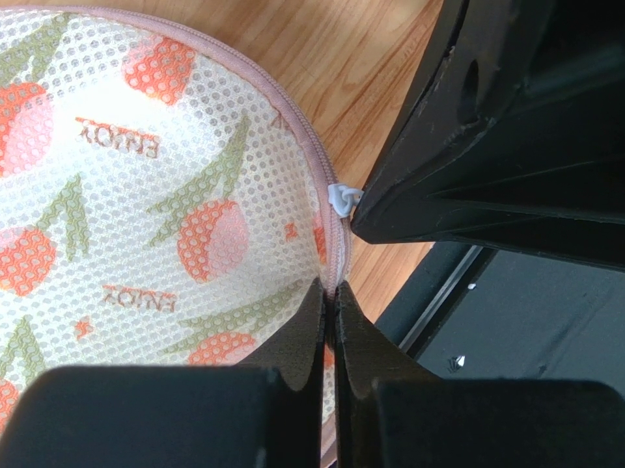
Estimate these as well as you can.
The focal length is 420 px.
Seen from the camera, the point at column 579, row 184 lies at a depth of 8.0 centimetres.
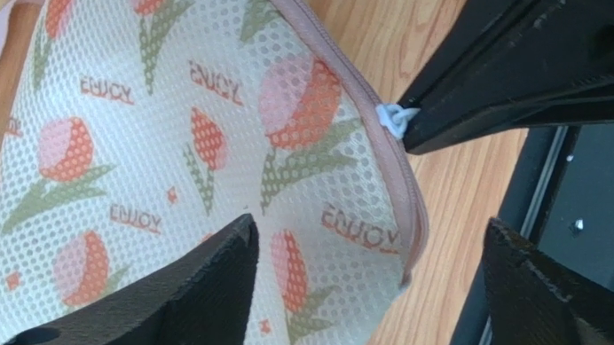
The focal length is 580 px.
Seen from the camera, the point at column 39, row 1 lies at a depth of 26.1 centimetres.
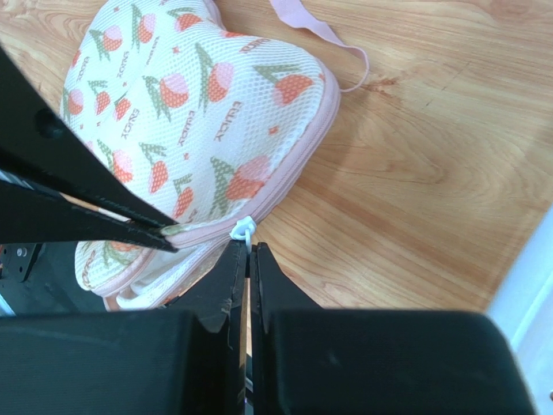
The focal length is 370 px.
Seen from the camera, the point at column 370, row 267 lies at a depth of 23.2 centimetres.
